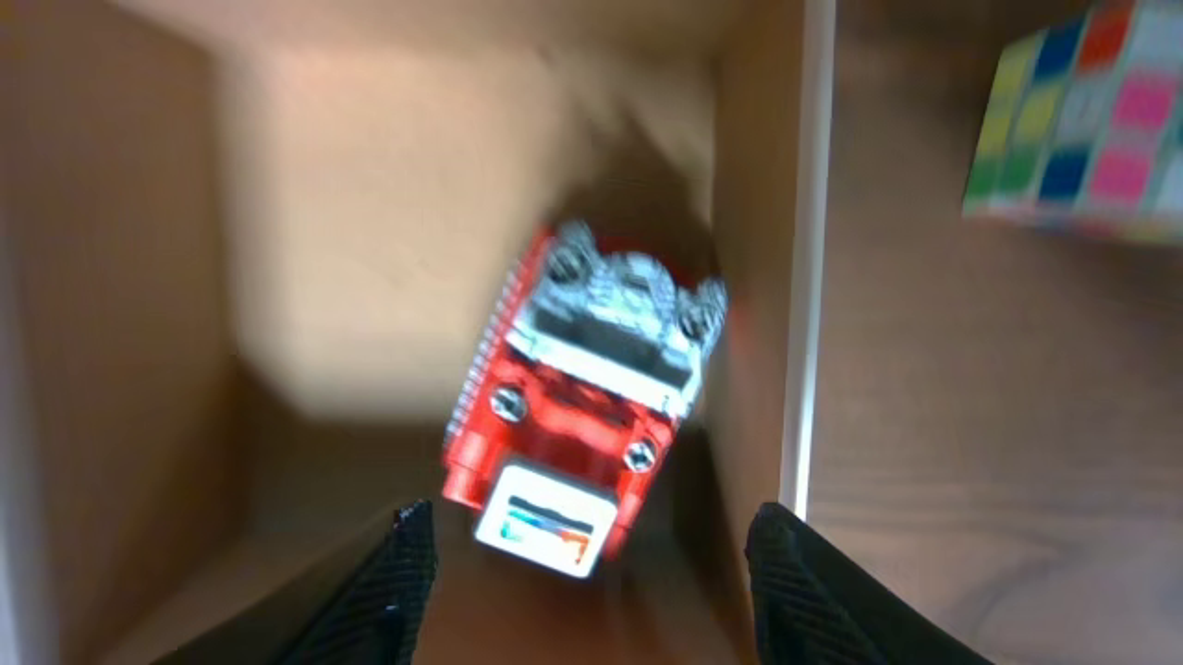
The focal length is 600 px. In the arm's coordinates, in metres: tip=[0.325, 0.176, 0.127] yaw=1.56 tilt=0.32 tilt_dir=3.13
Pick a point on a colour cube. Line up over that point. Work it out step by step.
Colour cube: at (1078, 157)
Going straight down, the gripper lands at: (586, 432)
Offset right in the image: about 0.140 m
Offset up in the image: about 0.077 m
Image right, in the arm's axes = (cos(yaw), sin(yaw)) = (cos(1.56), sin(1.56)) = (0.011, 1.000)
Image up, in the arm's axes = (-sin(yaw), cos(yaw)) = (-1.000, 0.011)
Move = offset right * image right + offset up * image up = 0.140 * (0.011, 1.000) + 0.077 * (-1.000, 0.011) = (-0.075, 0.141) m
Target = tip + move = (0.325, 0.176) + (-0.075, 0.141) = (0.250, 0.317) m
Length of the move = sqrt((-0.075)^2 + 0.141^2) = 0.160 m
Lined up before the move (within 0.02 m)? 0.160 >= 0.02, so no
